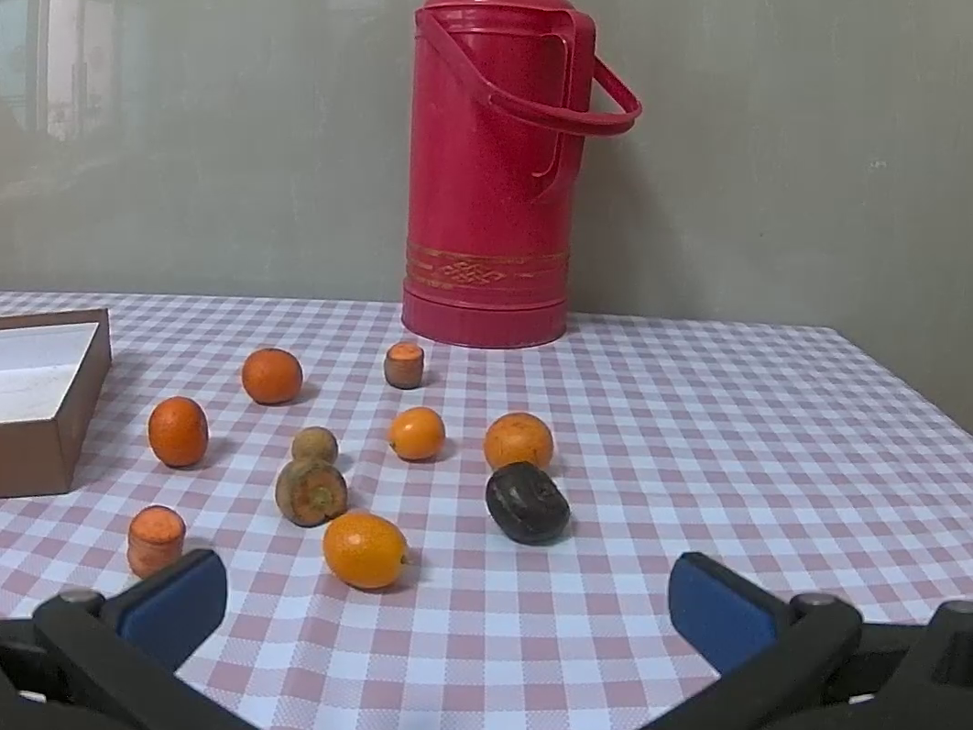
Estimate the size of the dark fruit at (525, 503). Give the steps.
Real size ≈ 4.2 cm
Edges: (502, 468), (550, 540)
Apparent size = √((550 - 502)² + (540 - 468)²) = 87 px
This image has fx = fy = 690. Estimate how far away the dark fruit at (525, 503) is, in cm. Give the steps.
Depth = focal length × real size / apparent size = 690 × 4.2 / 87 = 33.3 cm
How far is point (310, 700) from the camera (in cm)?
23.0
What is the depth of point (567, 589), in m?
0.298
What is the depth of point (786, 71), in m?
0.606
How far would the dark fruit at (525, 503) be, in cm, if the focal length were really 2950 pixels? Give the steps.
Depth = focal length × real size / apparent size = 2950 × 4.2 / 87 = 142.4 cm
